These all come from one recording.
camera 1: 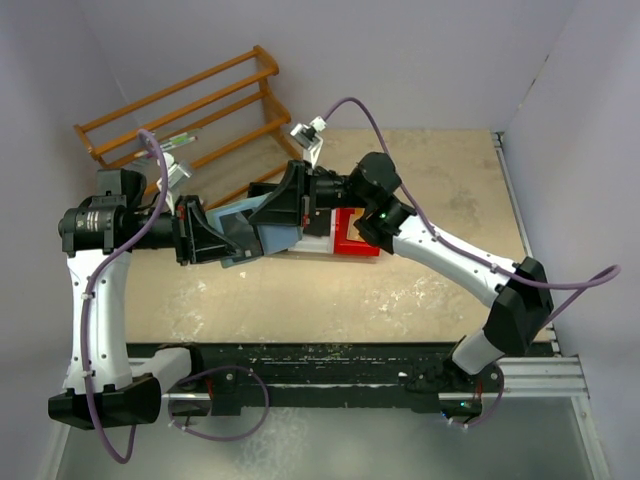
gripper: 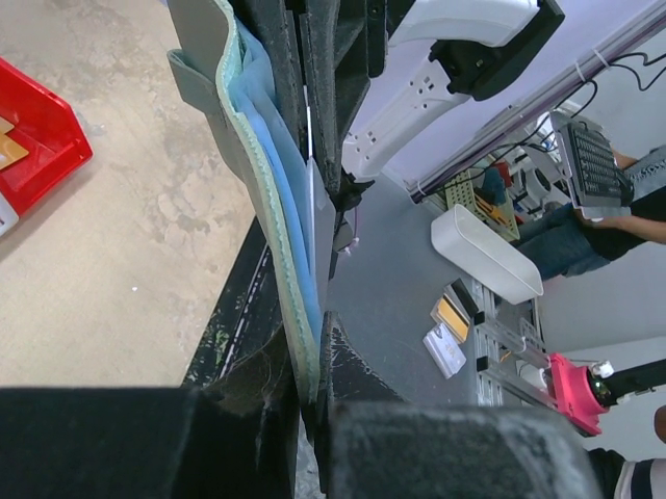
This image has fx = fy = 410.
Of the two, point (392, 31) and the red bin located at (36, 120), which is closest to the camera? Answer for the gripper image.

Point (392, 31)

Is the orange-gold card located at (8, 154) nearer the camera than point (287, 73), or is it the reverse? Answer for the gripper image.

Point (287, 73)

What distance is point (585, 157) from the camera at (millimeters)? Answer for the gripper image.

716 mm

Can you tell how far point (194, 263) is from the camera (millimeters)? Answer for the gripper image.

544 mm

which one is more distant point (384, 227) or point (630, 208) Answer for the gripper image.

Point (630, 208)

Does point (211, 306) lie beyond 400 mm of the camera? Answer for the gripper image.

Yes

